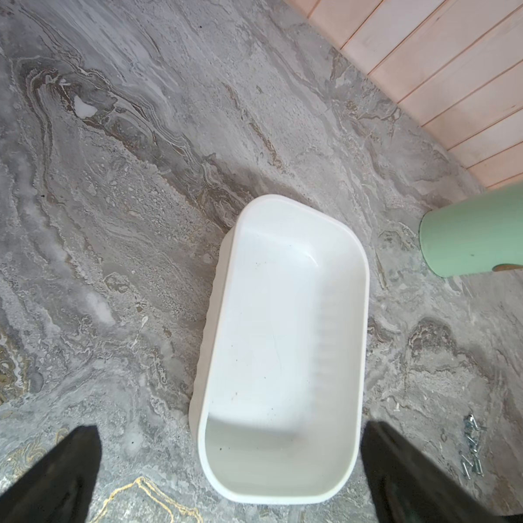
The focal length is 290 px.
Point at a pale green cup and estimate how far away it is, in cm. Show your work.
Location: (509, 227)
Endpoints: (500, 188), (513, 268)
Apparent size = √((513 - 500)² + (268 - 188)²) = 81 px
True size ≈ 9.8 cm
Depth = focal length × true size / apparent size = 290 × 9.8 / 81 = 35.1 cm
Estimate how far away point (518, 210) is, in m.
0.346
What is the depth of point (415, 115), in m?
0.509
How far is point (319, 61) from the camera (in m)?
0.421
